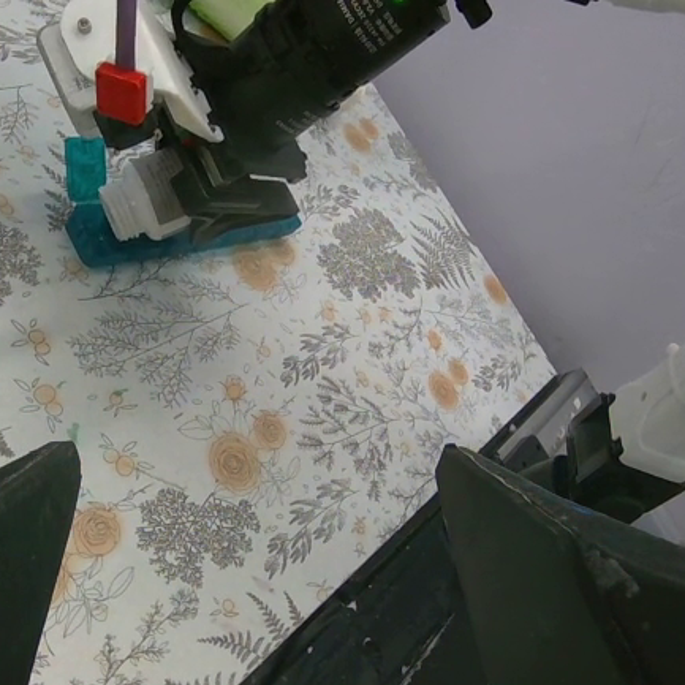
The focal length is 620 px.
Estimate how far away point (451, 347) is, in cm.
62.2
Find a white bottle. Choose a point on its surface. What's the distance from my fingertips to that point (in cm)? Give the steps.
Where the fingertips would meet: at (258, 460), depth ~ 14.9 cm
White bottle: at (141, 204), depth ~ 37.4 cm
Ahead = object depth - fingertip depth = 37.4 - 14.9 = 22.5 cm
Right of the fingertips ~ -7.3 cm
Down from the fingertips ~ -12.7 cm
Total distance = sqrt(ahead**2 + right**2 + down**2) = sqrt(22.5**2 + (-7.3)**2 + (-12.7)**2) = 26.8 cm
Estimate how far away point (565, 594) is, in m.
0.088
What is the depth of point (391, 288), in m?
0.602
